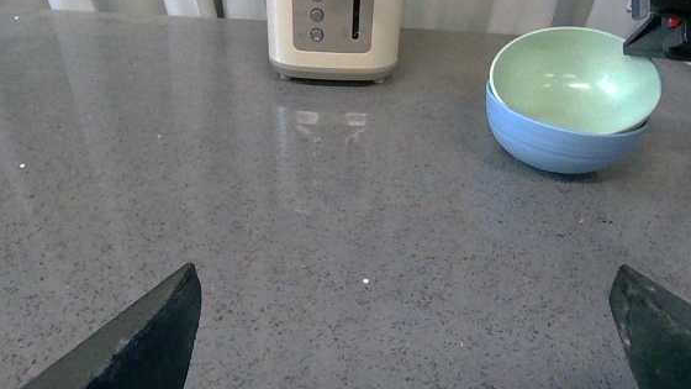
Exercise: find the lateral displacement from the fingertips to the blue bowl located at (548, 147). About 13.9 cm right.
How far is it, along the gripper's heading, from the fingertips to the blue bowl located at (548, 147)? Around 25.7 cm to go.
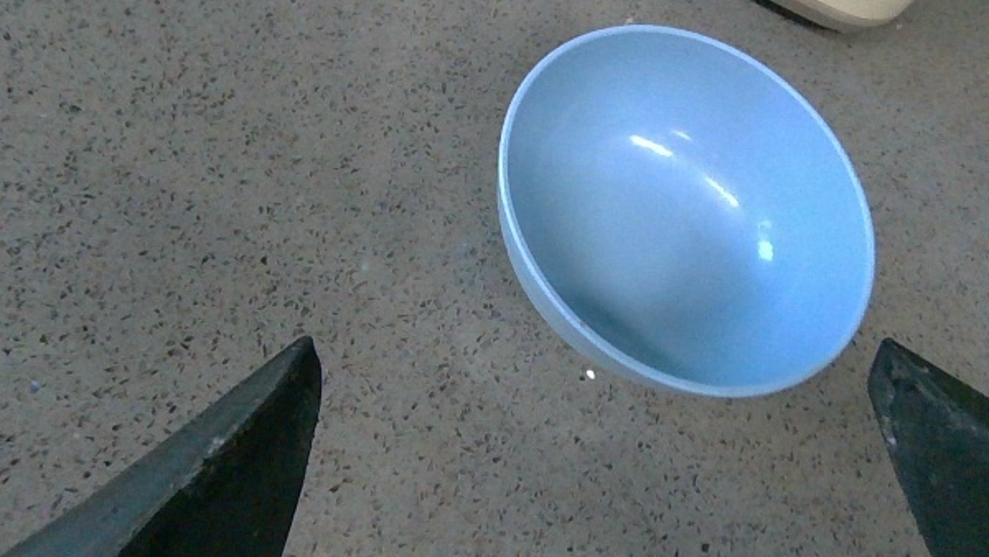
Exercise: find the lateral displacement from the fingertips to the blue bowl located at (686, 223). About 5.6 cm right.
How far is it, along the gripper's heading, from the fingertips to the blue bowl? Around 15.5 cm to go.
